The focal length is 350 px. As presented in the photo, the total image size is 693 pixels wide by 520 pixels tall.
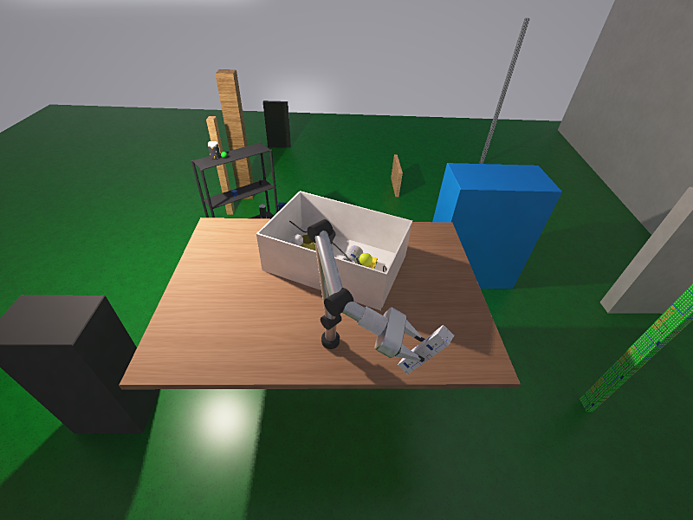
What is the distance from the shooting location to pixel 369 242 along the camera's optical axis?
185.0 cm

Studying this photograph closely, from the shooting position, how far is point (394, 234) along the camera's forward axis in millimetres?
1755

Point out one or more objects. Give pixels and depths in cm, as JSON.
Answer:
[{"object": "box", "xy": [428, 348], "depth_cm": 93.4}]

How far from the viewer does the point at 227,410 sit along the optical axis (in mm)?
2080

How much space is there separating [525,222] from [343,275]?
1.627 m

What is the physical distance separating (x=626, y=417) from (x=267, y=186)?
2.849m

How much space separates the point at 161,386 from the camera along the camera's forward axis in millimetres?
1249

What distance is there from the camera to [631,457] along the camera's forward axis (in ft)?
6.485

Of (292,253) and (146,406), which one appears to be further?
(146,406)

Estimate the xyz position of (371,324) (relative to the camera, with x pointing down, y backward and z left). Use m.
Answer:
(0.169, -0.929, -0.065)

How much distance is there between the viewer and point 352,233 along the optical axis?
1860 mm

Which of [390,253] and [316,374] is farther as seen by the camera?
[390,253]

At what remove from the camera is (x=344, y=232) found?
6.159 ft

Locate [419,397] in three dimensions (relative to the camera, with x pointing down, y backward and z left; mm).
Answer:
(847, -2188, -452)

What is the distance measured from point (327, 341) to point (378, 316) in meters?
0.487

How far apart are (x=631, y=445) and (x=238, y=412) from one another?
2268 mm

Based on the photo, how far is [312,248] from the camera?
68.56 inches

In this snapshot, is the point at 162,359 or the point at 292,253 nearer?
the point at 162,359
